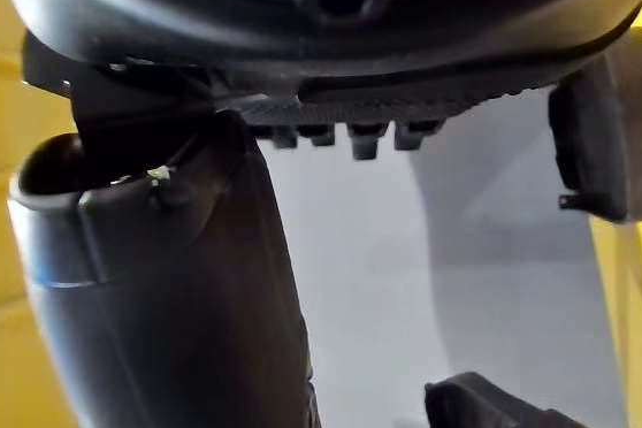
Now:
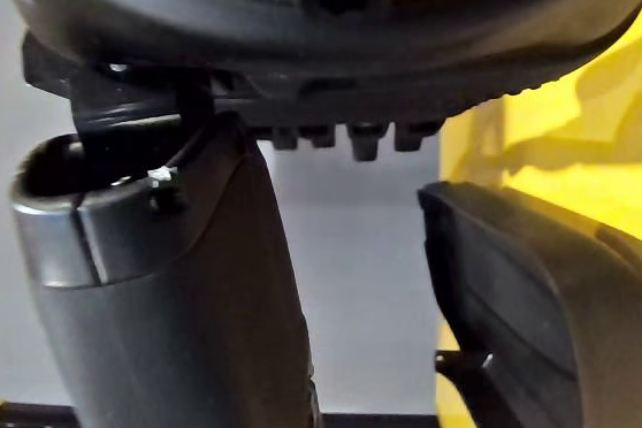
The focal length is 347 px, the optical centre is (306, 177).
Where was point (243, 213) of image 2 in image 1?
on the gripper
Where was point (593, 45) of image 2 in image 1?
on the gripper
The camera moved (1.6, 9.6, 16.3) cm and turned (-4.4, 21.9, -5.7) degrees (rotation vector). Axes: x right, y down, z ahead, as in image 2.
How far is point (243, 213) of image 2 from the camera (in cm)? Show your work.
In image 1: it moves with the camera, so can't triangulate
Depth ≈ 6.4 cm
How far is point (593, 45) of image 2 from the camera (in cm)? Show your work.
In image 1: it moves with the camera, so can't triangulate
Depth ≈ 6.1 cm
